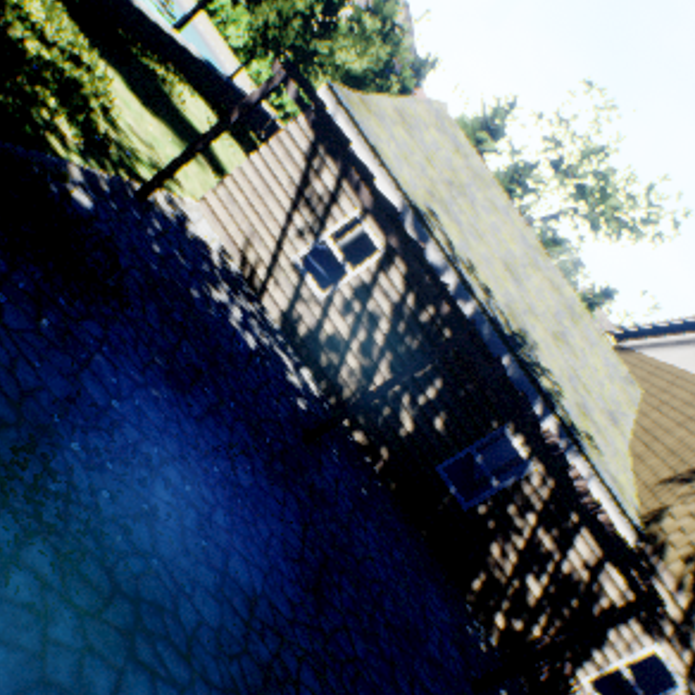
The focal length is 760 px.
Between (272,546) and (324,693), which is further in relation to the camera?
(272,546)

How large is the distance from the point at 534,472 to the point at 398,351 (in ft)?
11.4

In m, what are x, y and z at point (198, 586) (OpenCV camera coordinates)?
(-1.39, 2.22, 6.77)

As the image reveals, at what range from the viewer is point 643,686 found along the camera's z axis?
26656mm

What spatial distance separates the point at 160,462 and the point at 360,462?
731 cm

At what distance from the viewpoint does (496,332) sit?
566 inches

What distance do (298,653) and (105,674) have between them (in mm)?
3047

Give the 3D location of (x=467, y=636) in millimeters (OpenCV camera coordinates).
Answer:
(2111, 5240, 13639)

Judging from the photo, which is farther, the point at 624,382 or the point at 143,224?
the point at 624,382

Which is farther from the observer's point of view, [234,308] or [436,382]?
[436,382]

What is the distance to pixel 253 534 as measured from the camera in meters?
8.46

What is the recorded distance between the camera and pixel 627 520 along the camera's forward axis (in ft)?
46.7

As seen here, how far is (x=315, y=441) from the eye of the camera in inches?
501

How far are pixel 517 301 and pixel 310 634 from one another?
11753 mm

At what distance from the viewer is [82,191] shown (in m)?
10.3

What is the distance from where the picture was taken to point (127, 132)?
1422 cm

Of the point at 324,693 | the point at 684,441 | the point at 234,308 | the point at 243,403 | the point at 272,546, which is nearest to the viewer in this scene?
the point at 324,693

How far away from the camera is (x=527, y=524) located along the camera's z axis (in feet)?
48.9

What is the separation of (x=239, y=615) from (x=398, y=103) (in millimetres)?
16143

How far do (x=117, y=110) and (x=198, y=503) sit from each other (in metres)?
9.60

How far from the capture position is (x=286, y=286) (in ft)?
50.1

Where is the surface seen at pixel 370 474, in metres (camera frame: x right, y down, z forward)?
(0.37, 2.47, 14.54)

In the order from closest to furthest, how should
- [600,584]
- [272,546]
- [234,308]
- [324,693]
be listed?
[324,693], [272,546], [234,308], [600,584]
